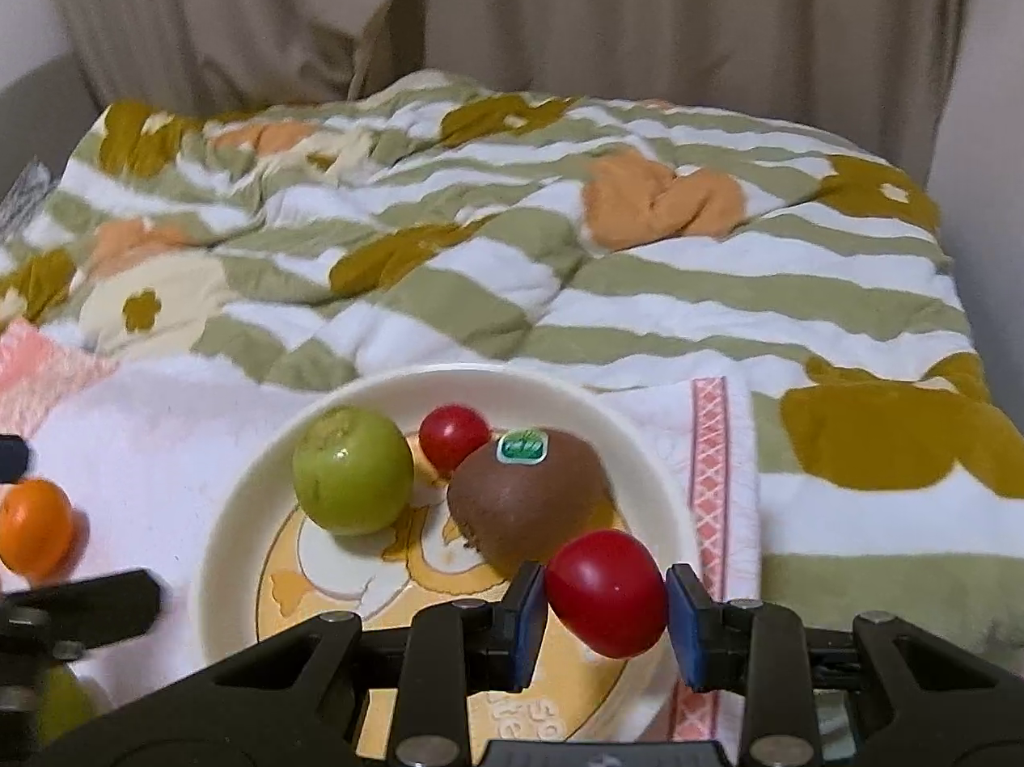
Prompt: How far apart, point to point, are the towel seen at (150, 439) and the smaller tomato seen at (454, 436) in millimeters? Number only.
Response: 212

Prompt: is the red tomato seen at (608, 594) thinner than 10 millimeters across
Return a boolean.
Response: False

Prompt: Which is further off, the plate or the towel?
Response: towel

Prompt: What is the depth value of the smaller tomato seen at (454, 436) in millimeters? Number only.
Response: 254

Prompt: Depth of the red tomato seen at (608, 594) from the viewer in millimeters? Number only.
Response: 134

